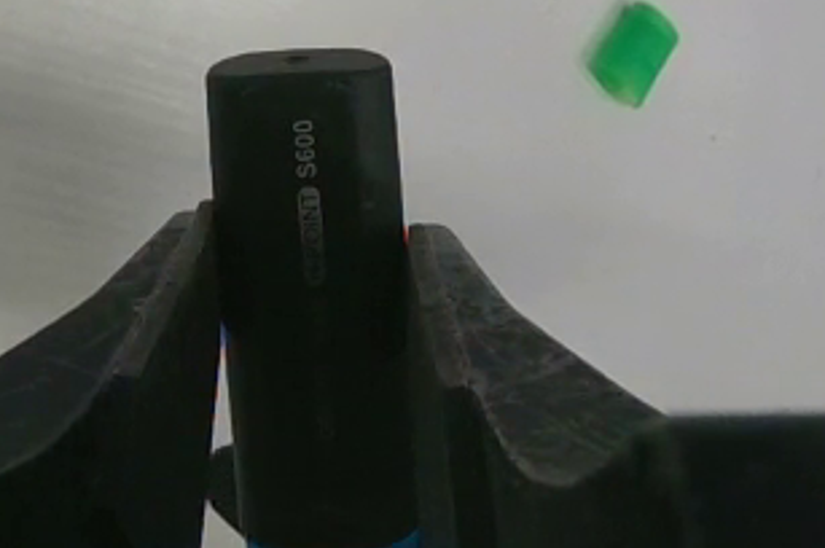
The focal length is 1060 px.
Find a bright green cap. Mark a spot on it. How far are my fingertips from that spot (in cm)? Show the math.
Where the fingertips would meet: at (315, 242), depth ≈ 14.9 cm
Bright green cap: at (627, 60), depth ≈ 37.7 cm
Forward = object depth - fingertip depth = 37.7 - 14.9 = 22.8 cm
Right of the fingertips ≈ 10.3 cm
Down from the fingertips ≈ -4.0 cm
Total distance = √(forward² + right² + down²) = √(22.8² + 10.3² + (-4.0)²) = 25.3 cm
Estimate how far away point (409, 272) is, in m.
0.130
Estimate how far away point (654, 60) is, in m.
0.383
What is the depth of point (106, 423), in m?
0.080
